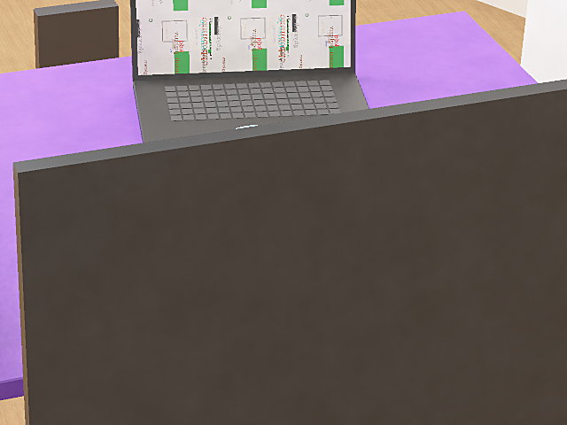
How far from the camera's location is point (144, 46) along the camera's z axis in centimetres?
291.9

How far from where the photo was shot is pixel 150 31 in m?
2.914

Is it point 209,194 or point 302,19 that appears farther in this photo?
point 302,19

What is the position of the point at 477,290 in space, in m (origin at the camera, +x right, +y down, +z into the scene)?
(0.210, 0.085, 2.007)

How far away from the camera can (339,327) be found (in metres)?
1.964

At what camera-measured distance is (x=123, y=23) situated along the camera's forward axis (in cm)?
510.5

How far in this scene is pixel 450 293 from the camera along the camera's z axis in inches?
78.54

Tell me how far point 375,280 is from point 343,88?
1021 millimetres

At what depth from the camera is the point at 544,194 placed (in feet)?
6.463

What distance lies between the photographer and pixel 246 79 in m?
2.950

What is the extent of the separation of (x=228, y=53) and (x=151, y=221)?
116.5 cm

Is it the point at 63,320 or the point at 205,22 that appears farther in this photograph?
the point at 205,22

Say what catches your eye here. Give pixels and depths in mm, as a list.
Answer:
- laptop (241,63): 2950 mm

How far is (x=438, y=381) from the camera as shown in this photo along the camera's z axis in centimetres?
205.5

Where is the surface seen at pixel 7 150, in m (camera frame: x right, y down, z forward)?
(-0.410, -0.092, 2.754)

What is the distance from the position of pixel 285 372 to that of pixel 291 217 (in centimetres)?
19.5

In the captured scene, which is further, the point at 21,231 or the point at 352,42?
the point at 352,42

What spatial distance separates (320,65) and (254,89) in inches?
4.91
